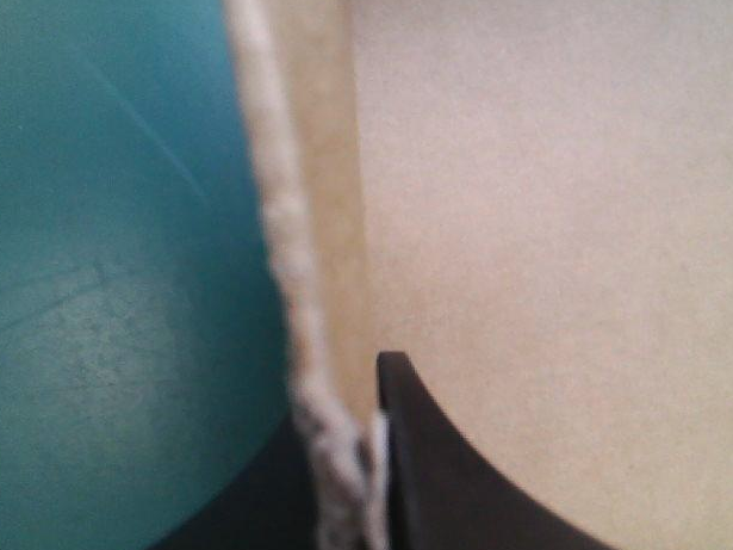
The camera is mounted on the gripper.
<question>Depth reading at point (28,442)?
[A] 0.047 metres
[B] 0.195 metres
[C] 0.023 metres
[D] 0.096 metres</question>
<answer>B</answer>
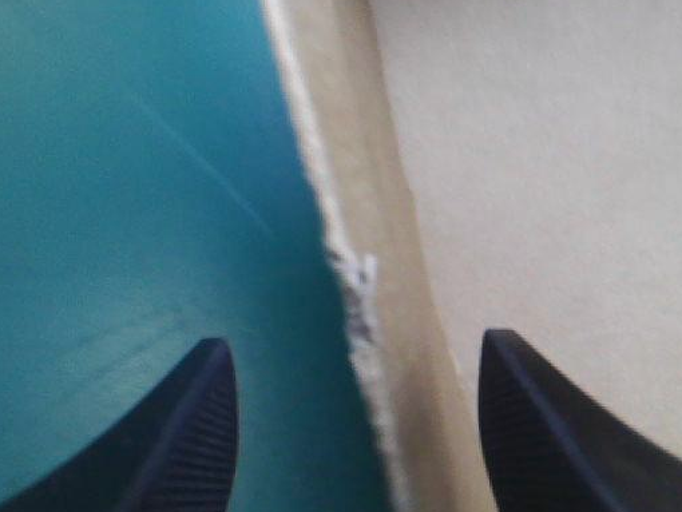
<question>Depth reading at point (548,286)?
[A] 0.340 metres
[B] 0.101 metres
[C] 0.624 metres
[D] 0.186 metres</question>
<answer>D</answer>
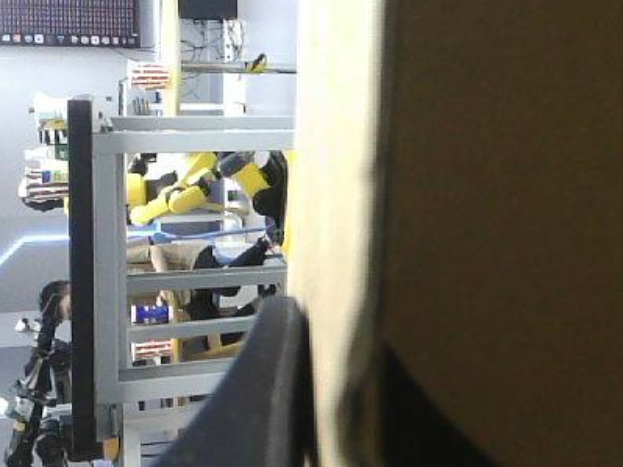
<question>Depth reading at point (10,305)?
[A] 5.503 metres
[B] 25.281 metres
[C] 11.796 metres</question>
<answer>A</answer>
